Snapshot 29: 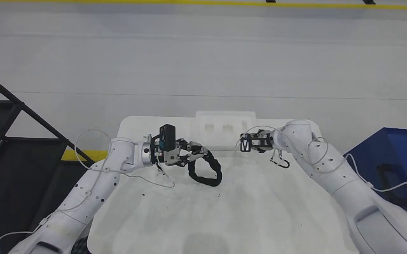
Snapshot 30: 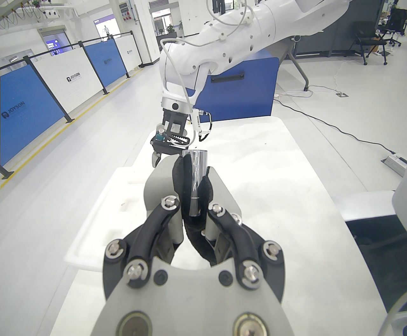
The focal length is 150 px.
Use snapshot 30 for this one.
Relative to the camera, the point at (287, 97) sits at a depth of 208 cm.
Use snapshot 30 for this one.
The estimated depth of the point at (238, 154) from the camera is 53 cm.
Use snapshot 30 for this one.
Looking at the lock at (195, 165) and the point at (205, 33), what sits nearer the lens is the lock at (195, 165).
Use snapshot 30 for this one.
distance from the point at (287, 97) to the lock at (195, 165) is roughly 258 cm
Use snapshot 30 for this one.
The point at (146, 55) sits 520 cm from the camera.
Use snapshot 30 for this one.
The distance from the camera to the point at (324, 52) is 325 cm.
